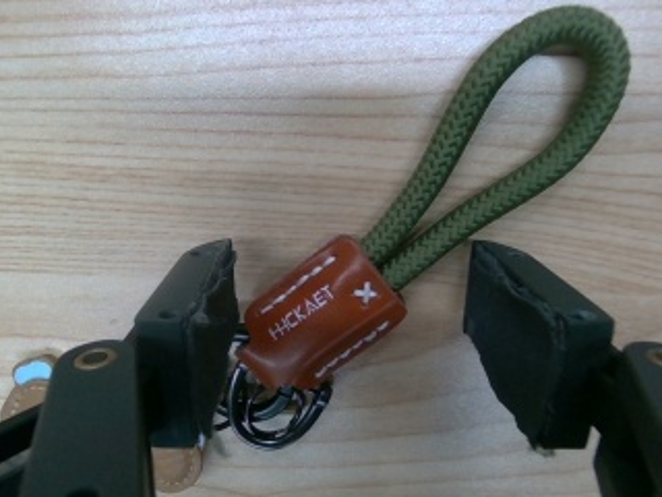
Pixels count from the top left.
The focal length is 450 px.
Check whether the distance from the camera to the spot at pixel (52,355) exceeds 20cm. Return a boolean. False
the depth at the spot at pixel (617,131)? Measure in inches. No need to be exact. Depth: 4in.
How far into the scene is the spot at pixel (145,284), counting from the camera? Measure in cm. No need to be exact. I'd say 11cm.
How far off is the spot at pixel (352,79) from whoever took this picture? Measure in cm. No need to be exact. About 10cm from the camera.
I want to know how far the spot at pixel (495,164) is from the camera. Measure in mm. Roughly 103mm.
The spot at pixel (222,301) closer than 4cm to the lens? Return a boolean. False
